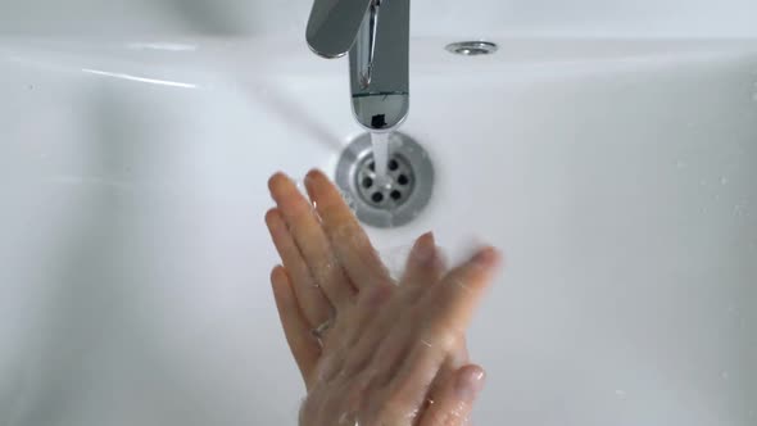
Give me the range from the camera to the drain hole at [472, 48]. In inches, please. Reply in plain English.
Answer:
I'd say 19.1 in.
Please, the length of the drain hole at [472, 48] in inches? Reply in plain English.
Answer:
Roughly 1.2 in.
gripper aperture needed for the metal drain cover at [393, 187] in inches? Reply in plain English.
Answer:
Looks like 2.5 in.
